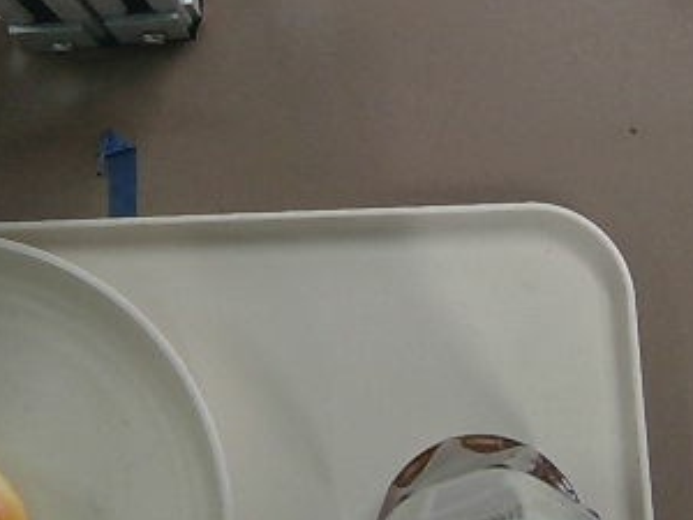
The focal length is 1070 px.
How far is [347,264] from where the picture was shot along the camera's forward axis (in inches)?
14.98

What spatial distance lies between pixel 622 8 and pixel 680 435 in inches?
6.16

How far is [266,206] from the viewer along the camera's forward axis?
0.387 meters

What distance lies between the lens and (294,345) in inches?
14.88

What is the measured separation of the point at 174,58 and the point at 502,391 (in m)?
0.170

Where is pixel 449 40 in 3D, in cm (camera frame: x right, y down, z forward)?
(3.8, -8.2, 39.2)

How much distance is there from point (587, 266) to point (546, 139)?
0.049 meters

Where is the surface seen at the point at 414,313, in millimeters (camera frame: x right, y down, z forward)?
(24, 18, 376)

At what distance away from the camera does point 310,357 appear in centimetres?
37.7

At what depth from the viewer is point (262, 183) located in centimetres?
38.8

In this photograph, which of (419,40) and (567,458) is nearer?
(567,458)

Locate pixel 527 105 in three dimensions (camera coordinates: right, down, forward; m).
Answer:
(0.067, -0.057, 0.386)

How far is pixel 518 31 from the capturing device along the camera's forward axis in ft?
1.280

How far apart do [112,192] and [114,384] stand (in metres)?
0.069

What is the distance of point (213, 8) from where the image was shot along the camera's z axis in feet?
1.307

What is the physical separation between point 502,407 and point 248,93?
14.5 centimetres

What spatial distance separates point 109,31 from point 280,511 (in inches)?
6.94

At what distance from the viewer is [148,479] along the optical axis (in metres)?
0.368

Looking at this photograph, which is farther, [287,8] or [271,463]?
[287,8]

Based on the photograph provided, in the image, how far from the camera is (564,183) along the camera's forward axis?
381 mm
